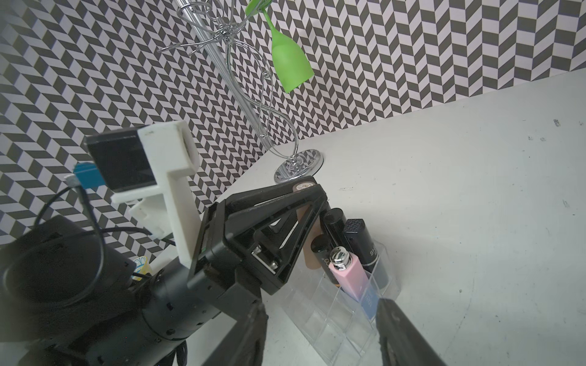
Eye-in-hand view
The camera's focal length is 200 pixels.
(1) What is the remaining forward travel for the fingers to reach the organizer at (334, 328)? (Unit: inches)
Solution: Approximately 2.9 inches
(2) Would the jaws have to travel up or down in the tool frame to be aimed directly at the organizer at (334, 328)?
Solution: Down
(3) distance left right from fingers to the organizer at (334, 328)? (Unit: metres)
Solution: Right by 0.025 metres
